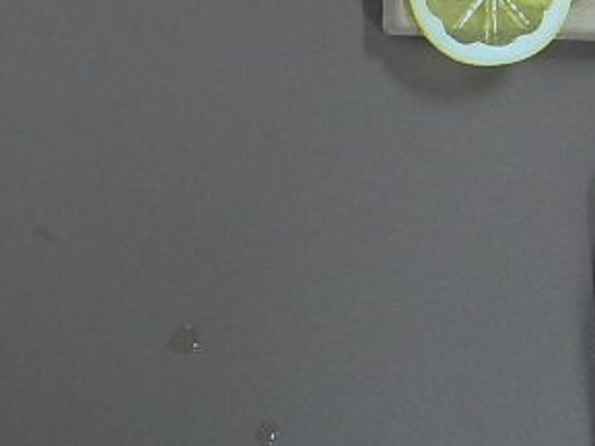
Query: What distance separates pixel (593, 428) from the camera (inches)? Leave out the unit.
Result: 15.2
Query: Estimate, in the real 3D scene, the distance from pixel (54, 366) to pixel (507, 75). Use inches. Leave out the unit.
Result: 7.9
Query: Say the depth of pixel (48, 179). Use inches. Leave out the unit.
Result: 13.3
